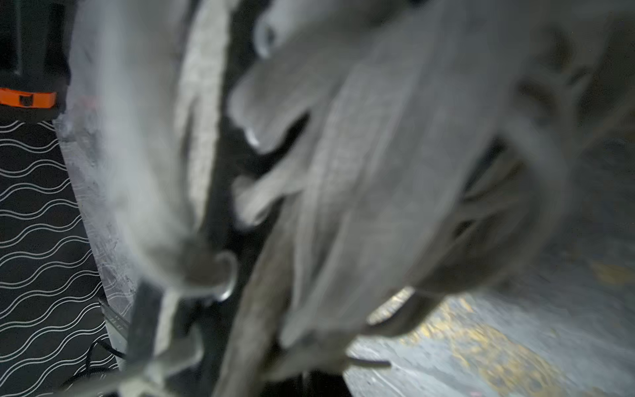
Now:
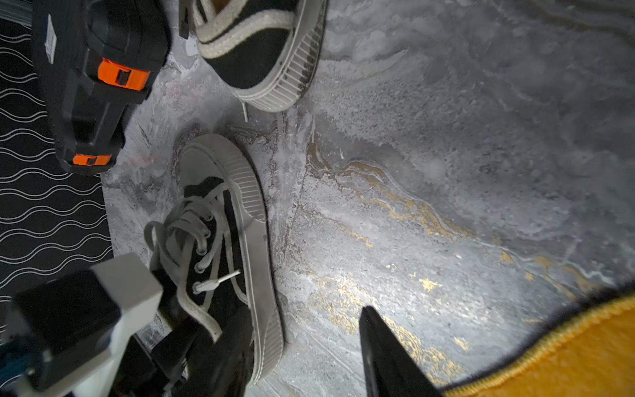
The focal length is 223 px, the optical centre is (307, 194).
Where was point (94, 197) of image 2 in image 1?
[52, 155]
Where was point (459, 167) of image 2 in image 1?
out of view
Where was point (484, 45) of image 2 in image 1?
out of view
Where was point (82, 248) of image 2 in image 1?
[46, 217]
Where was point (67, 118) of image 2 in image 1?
out of view
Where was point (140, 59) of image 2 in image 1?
out of view
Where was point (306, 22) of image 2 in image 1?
out of view
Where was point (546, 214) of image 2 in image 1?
out of view
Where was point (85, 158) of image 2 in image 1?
[16, 95]
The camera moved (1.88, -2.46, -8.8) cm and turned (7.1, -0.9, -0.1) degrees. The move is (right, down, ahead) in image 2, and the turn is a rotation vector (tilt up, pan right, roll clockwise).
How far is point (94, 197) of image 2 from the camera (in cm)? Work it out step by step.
In image 1: (52, 155)
Lens distortion: small
Without the rotation = (52, 155) rotated by (-7.1, 0.9, 0.1) degrees = (63, 183)
Shift in x = 63 - 94 = -31 px
Pixels from centre = 63 - 307 = -244 px
Depth = (focal length * move right - pixels from centre * move ahead) / shift = (223 * 1.88 - (-244) * (-8.8)) / (-31) = (419.24 - 2147.2) / (-31) = -1727.96 / (-31) = 55.7 cm
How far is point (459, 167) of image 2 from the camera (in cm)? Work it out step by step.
In image 1: out of view, so can't triangulate
Depth ≈ 13.8 cm
